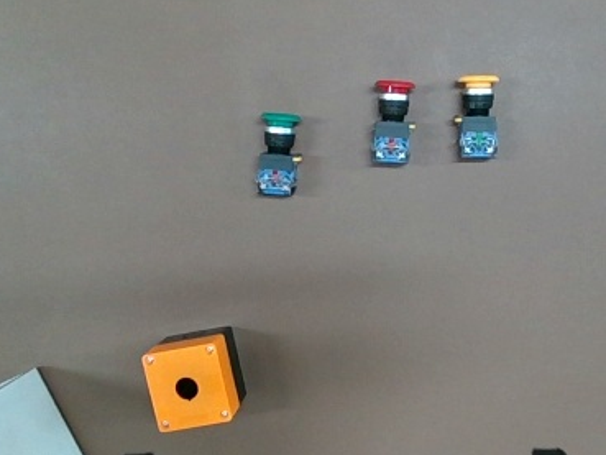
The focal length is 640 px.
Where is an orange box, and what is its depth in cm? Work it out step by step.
Location: (194, 376)
Opposite edges: (185, 333), (203, 425)
Apparent size = √((203 − 185)² + (425 − 333)²) = 94 px
Real size ≈ 9.0 cm
Depth = focal length × real size / apparent size = 640 × 9.0 / 94 = 61.3 cm
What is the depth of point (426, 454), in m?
0.674
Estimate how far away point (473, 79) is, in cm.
60.2
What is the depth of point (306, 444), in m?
0.674
